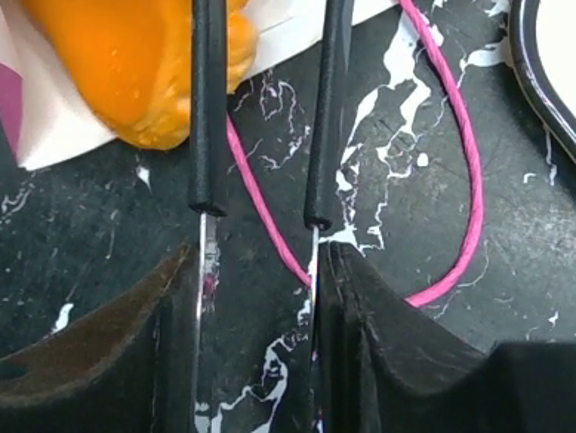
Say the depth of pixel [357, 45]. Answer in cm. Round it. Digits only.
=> 22
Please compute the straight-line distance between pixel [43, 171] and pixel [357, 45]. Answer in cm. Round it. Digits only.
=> 12
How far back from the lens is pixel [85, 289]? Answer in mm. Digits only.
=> 229
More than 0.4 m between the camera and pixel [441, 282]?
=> No
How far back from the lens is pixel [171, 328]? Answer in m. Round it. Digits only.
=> 0.11
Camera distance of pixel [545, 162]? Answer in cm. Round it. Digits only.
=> 21
